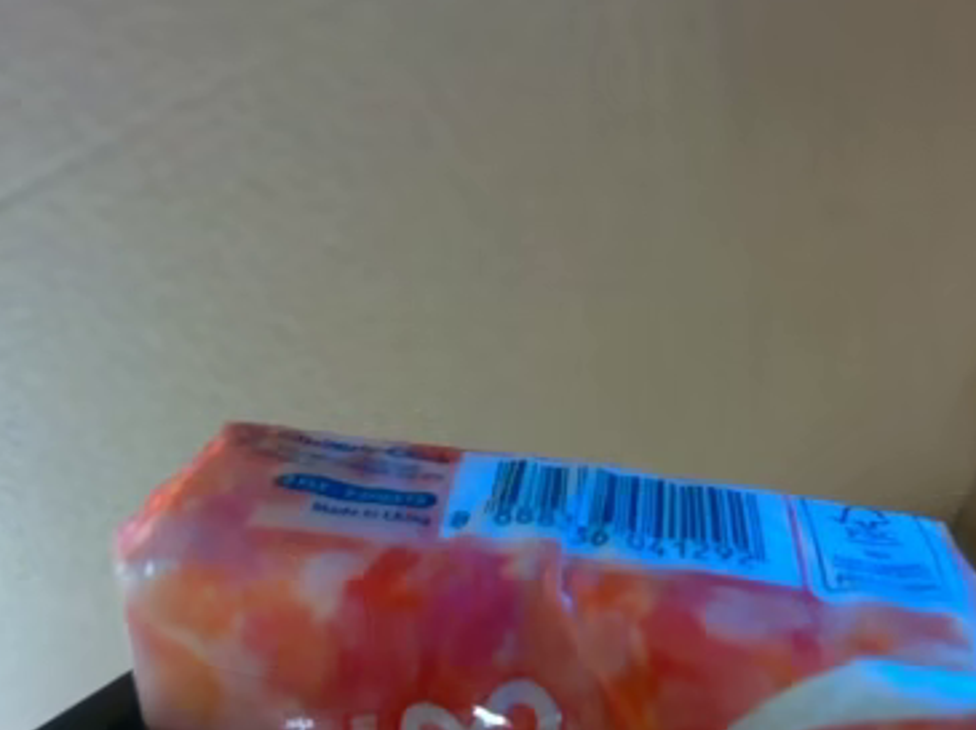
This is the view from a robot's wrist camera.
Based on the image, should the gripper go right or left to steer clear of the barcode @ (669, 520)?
left
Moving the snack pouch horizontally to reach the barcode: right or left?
right
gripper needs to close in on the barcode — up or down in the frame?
up
